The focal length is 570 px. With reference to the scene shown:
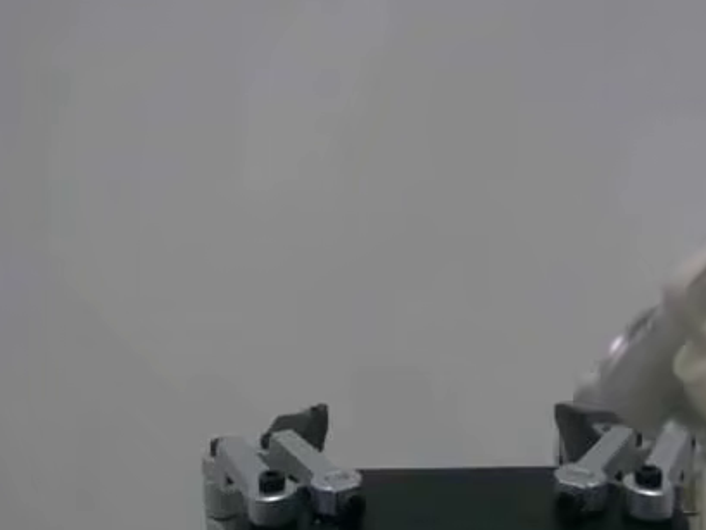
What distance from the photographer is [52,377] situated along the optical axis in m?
0.615

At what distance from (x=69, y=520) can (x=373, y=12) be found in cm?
61.2

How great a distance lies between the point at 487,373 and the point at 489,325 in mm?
51

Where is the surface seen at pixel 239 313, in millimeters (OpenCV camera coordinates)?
(-115, 50, 595)

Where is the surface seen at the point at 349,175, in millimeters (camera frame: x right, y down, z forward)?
(-2, -90, 579)

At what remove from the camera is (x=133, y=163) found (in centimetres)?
59.4

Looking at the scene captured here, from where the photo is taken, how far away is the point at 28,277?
612 mm

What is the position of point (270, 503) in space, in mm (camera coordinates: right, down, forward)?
(-22, 63, 152)

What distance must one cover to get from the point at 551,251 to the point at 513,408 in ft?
0.554

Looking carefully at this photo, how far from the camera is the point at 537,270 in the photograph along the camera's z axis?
22.41 inches

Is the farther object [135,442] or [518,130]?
[135,442]

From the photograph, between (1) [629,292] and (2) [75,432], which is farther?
(2) [75,432]

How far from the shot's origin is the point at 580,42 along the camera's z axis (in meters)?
0.556

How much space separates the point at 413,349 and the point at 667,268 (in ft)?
0.910

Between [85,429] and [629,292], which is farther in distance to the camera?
[85,429]

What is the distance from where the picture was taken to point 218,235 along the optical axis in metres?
0.592

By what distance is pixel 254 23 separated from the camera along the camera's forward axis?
576 millimetres

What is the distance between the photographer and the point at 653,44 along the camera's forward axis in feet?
1.806

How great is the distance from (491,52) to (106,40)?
14.99 inches

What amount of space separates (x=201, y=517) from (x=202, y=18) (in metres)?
0.509

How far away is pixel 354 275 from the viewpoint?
584 millimetres
